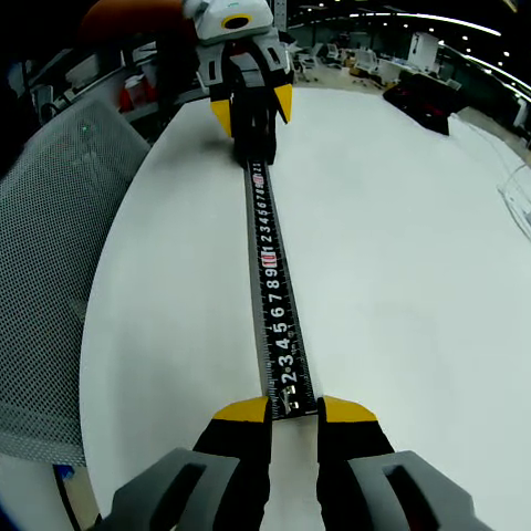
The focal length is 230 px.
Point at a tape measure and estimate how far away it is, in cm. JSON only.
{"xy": [278, 332], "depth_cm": 14.0}
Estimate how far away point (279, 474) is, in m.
0.103
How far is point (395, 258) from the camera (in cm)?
18.3
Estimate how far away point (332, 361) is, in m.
0.141
